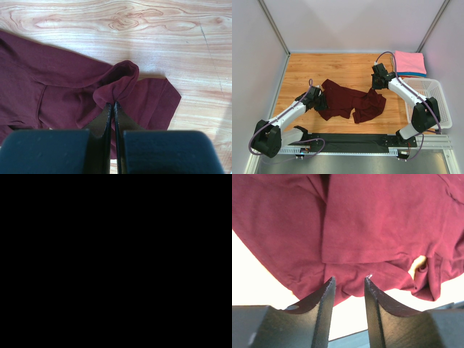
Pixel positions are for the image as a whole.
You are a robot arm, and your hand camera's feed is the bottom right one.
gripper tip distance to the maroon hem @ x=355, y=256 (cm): 4.9
